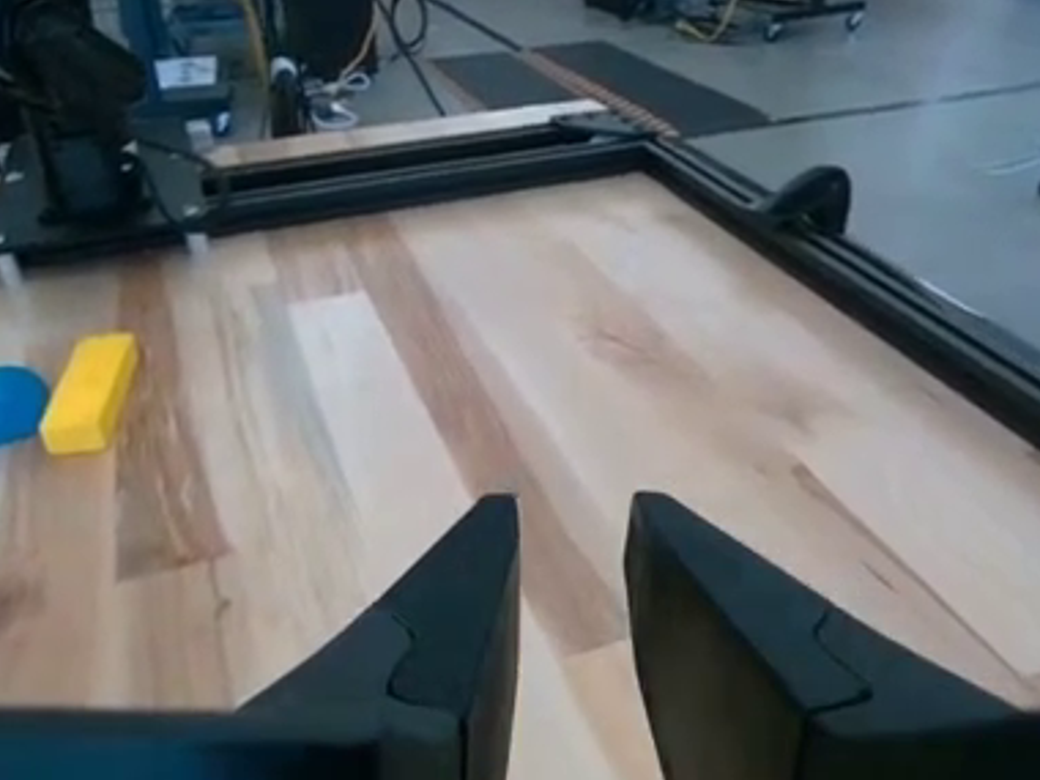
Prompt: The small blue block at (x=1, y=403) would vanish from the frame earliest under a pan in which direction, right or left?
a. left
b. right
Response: b

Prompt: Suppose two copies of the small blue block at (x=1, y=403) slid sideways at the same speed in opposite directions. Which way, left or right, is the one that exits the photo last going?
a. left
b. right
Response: b

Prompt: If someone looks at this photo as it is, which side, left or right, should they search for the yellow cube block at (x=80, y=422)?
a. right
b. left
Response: b

